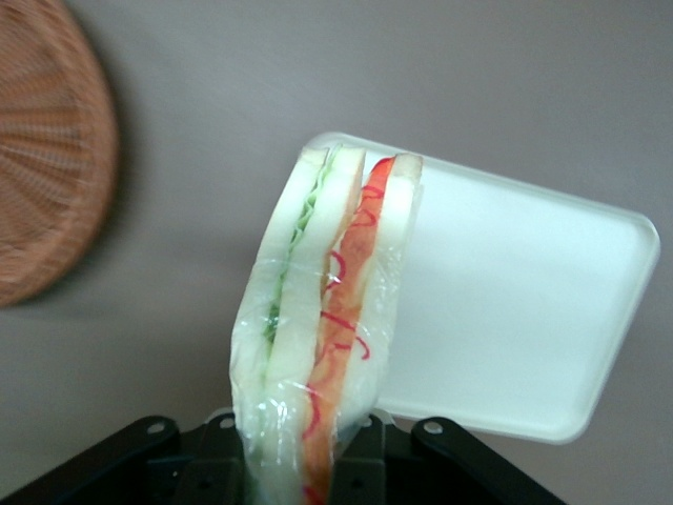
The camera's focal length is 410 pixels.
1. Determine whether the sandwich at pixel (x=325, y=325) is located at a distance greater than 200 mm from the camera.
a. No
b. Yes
a
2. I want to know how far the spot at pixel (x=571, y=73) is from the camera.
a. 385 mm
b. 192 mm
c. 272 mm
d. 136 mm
a
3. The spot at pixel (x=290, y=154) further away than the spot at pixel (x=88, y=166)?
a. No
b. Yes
b
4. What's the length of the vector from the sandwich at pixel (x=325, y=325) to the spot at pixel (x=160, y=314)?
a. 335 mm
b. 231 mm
a
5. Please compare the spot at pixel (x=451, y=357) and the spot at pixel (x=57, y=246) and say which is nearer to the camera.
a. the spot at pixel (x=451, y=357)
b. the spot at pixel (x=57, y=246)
b
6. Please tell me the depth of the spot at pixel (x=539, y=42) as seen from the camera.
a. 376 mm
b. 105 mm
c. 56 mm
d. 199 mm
a
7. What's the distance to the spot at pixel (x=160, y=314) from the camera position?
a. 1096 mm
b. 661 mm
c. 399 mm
c
